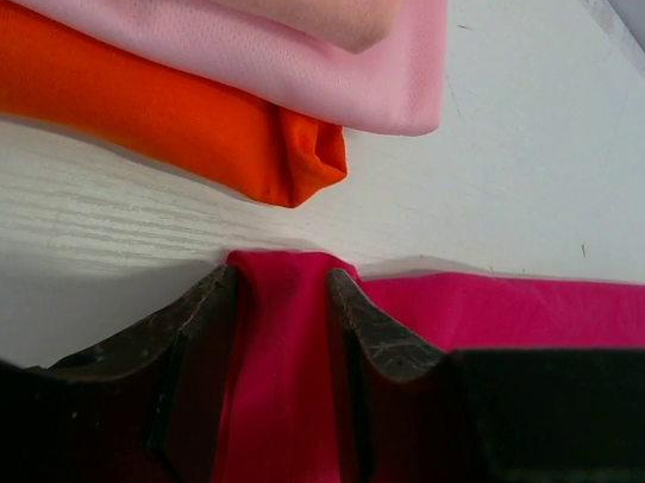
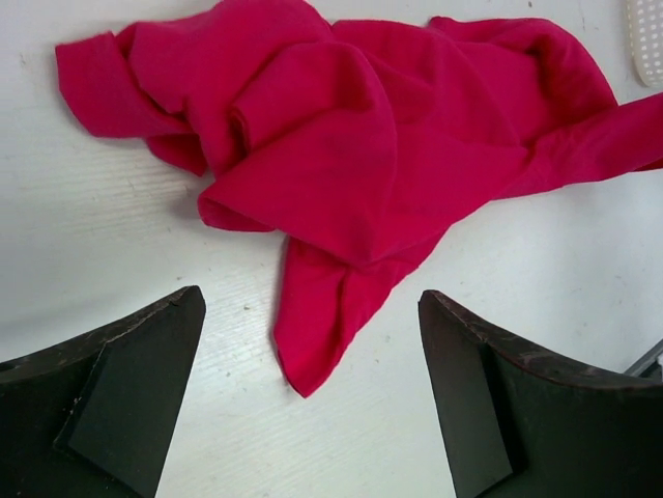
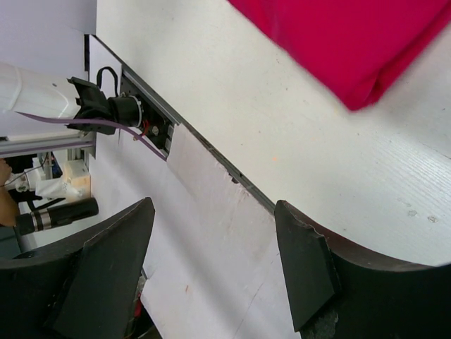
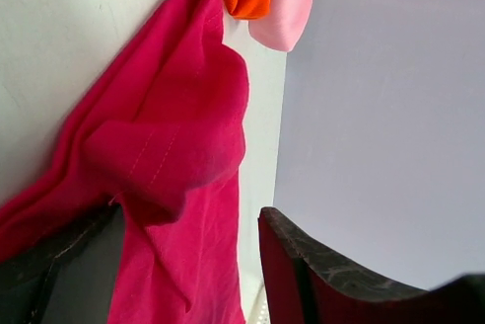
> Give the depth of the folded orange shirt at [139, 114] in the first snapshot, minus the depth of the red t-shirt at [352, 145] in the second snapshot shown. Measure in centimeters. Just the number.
-11.2
